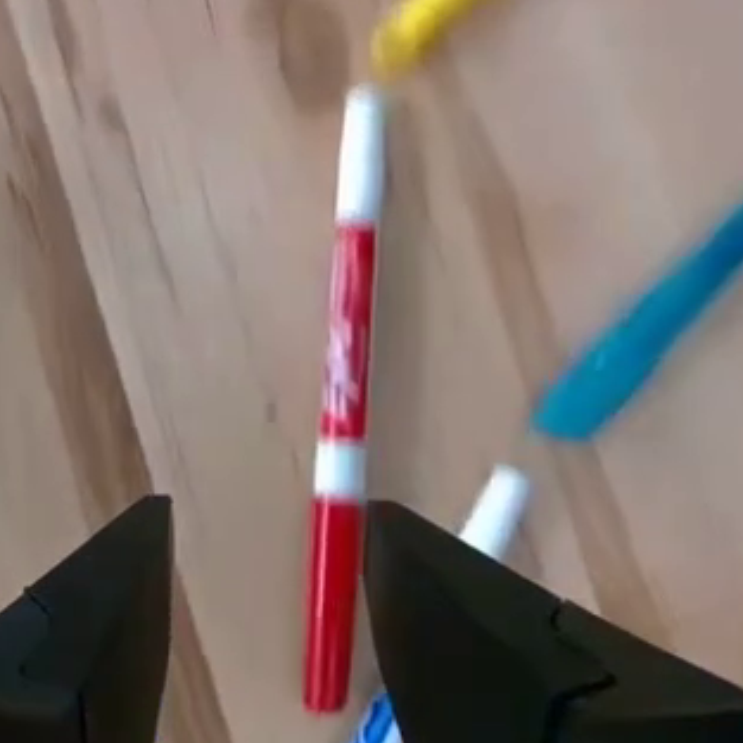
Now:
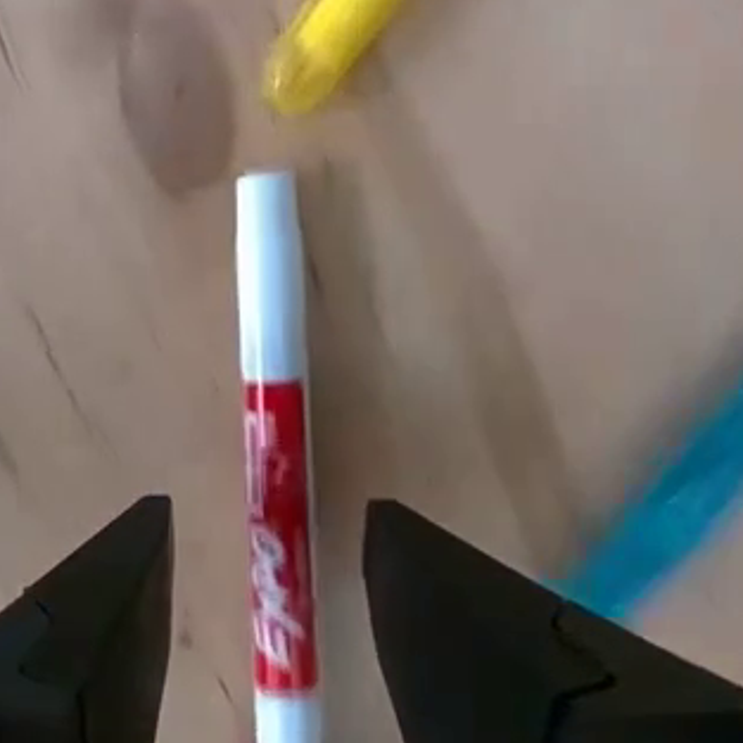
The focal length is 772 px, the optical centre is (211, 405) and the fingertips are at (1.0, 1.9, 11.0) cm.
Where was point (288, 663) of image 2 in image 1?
[345, 417]
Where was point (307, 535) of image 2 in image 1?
[368, 326]
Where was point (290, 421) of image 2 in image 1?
[365, 247]
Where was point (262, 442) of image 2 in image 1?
[345, 260]
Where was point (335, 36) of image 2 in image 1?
[420, 18]
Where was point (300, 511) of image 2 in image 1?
[365, 308]
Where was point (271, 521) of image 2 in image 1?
[346, 314]
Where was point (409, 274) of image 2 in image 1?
[450, 178]
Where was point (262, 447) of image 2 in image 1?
[345, 263]
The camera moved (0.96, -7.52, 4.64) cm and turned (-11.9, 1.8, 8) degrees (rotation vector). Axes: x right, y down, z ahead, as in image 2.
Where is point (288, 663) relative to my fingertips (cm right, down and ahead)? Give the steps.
Same point in image 1: (345, 417)
Lens distortion: small
Without the rotation = (345, 417) rotated by (11.9, -1.8, -8) degrees = (312, 238)
Disparity in y = 238 - 663 = -425 px
Pixels from centre = 238 - 405 = -167 px
Depth = (focal length * move down - pixels from centre * move ahead) / disparity = (772 * (-7.52) - (-167) * 4.64) / (-425) = (-5805.44 - (-774.88)) / (-425) = -5030.56 / (-425) = 11.8 cm
Right of the camera = (x - centre x) * depth / focal length = (288 - 211) * 11.8 / 772 = 1.2 cm
Down from the camera = (y - centre y) * depth / focal length = (663 - 405) * 11.8 / 772 = 3.9 cm
Offset = (right, down, depth) - fingertips = (1.2, 3.9, 11.8) - (1.0, 1.9, 11.0) = (0.2, 2.0, 0.8) cm
If I closed now, would that point be between the fingertips? no
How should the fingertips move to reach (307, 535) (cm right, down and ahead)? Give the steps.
Same point in image 1: (368, 326)
Lens distortion: small
Without the rotation = (368, 326) rotated by (11.9, -1.8, -8) degrees = (325, 139)
Disparity in y = 139 - 535 = -396 px
Pixels from centre = 139 - 405 = -266 px
Depth = (focal length * move down - pixels from centre * move ahead) / disparity = (772 * (-7.52) - (-266) * 4.64) / (-396) = (-5805.44 - (-1234.24)) / (-396) = -4571.2 / (-396) = 11.5 cm
Right of the camera = (x - centre x) * depth / focal length = (307 - 211) * 11.5 / 772 = 1.4 cm
Down from the camera = (y - centre y) * depth / focal length = (535 - 405) * 11.5 / 772 = 1.9 cm
Offset = (right, down, depth) - fingertips = (1.4, 1.9, 11.5) - (1.0, 1.9, 11.0) = (0.4, 0.0, 0.5) cm
If I closed now, would that point be between the fingertips? maybe
